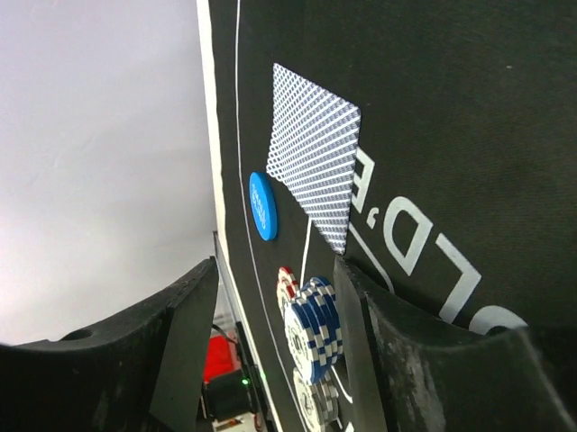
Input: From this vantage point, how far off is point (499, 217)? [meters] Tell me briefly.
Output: 0.073 meters or so.
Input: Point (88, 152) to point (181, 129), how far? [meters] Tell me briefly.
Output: Around 0.134 meters, point to point.
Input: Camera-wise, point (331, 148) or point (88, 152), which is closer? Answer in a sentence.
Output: The nearer one is point (331, 148).
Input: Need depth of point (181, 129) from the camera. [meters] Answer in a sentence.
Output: It's about 0.527 meters away.
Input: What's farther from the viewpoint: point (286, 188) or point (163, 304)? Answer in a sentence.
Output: I think point (286, 188).
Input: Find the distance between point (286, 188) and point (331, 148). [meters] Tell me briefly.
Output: Around 0.070 meters.
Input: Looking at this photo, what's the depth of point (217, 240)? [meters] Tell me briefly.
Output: 0.680 meters.
